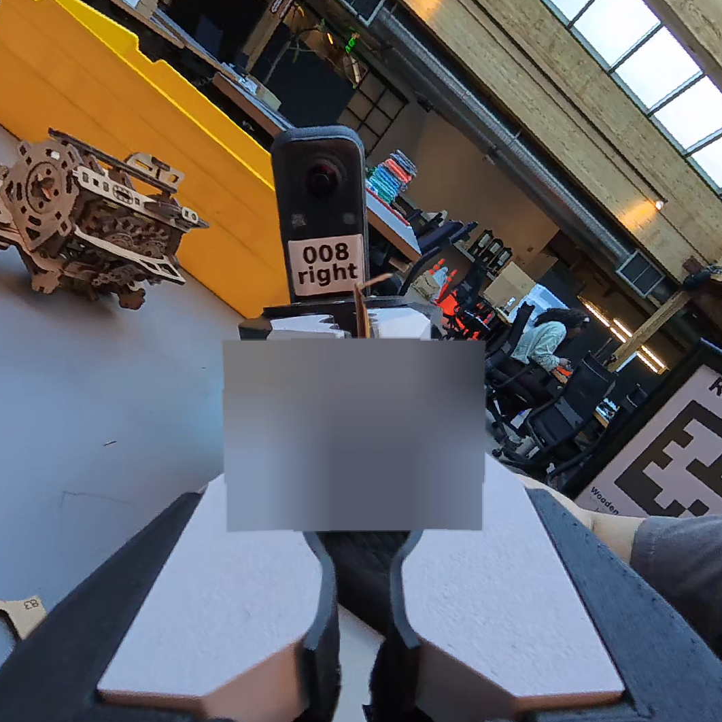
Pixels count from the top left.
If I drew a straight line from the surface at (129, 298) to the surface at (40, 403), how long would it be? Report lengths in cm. 11.8 cm.
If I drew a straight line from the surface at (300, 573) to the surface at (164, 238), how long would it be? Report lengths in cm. 29.2 cm.
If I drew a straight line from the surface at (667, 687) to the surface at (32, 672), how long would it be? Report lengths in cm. 7.7 cm.
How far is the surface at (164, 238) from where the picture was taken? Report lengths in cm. 33.2 cm.
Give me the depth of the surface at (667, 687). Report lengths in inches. 2.3 in.
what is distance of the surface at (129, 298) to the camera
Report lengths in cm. 34.3 cm.
